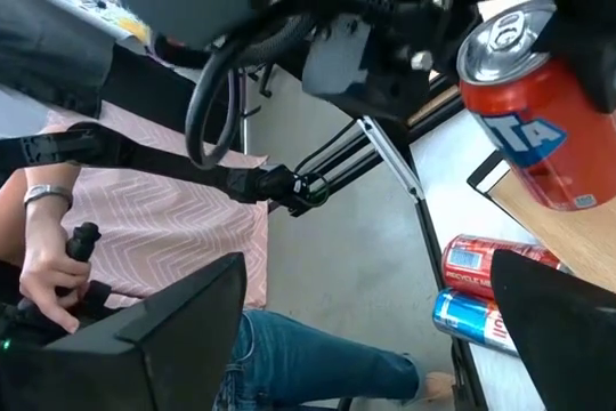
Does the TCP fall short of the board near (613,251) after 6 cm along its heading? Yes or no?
yes
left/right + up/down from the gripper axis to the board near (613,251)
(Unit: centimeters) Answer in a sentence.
It's 17.3 cm right and 5.9 cm down.
